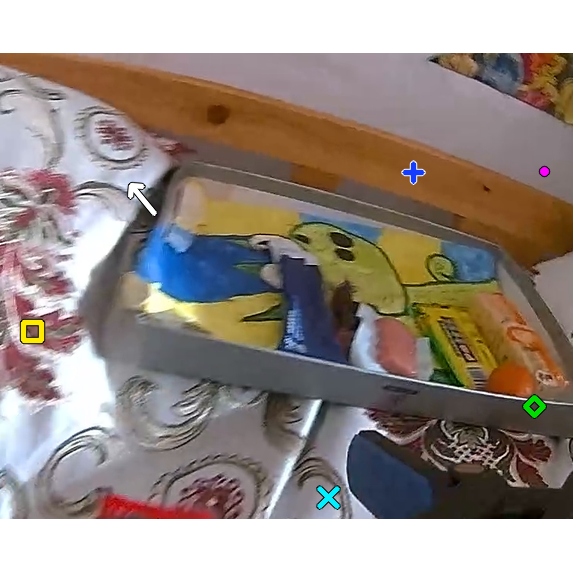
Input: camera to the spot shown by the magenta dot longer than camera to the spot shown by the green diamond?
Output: yes
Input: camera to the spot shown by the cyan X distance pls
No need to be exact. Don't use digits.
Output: thirty centimetres
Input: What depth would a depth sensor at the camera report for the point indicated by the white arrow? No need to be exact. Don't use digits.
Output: forty-one centimetres
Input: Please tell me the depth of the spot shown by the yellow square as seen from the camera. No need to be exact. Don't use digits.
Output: thirty centimetres
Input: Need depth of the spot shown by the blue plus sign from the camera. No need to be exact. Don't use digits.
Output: fifty-four centimetres
